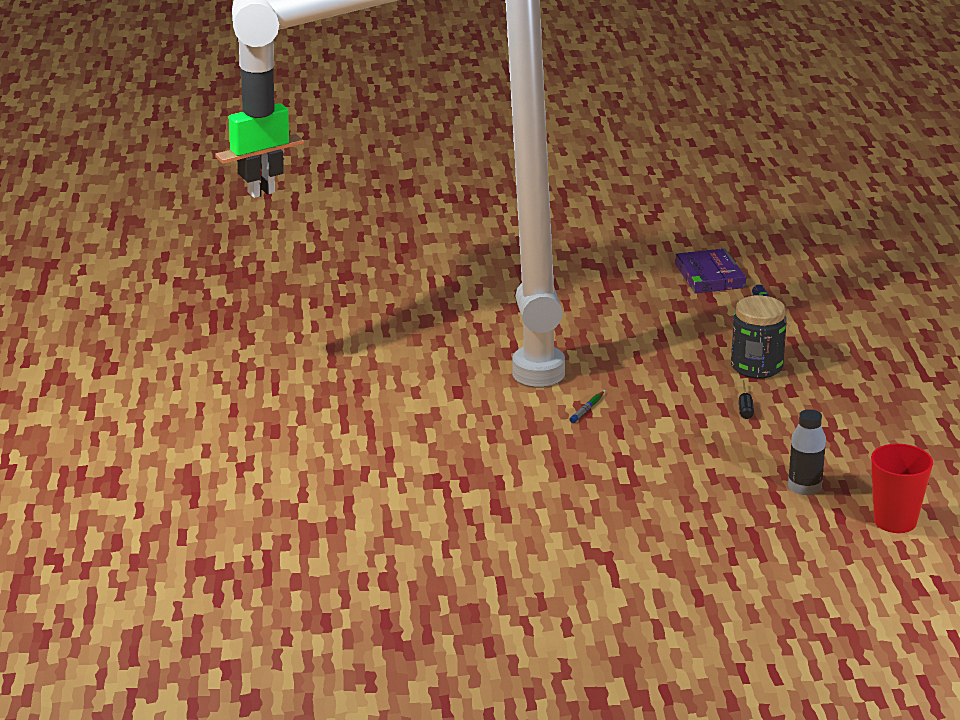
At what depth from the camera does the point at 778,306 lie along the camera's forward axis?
9.743 feet

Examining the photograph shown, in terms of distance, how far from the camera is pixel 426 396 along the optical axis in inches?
116.46

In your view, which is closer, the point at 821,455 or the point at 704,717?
the point at 704,717

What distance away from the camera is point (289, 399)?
2955 mm

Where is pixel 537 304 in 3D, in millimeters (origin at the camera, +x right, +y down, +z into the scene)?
(84, -81, 2912)

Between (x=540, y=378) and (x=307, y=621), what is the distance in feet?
2.123

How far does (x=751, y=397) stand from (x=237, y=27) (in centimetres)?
91.6

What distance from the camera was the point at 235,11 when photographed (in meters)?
2.635

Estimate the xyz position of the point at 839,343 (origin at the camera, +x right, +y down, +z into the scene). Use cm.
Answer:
(55.6, -2.6, 308.6)

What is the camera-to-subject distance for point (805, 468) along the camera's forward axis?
269.4 centimetres

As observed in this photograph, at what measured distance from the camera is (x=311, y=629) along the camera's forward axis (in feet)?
8.083

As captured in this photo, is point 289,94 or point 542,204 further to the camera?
point 289,94

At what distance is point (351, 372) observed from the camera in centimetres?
302.4

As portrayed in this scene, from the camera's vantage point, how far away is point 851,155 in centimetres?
371.7

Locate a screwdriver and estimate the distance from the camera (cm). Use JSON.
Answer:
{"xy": [746, 404], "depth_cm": 288.9}

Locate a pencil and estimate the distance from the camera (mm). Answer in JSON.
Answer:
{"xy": [586, 407], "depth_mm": 2908}

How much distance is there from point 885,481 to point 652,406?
44.1cm

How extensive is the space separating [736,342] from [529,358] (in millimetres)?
311

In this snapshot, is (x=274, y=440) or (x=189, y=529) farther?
(x=274, y=440)
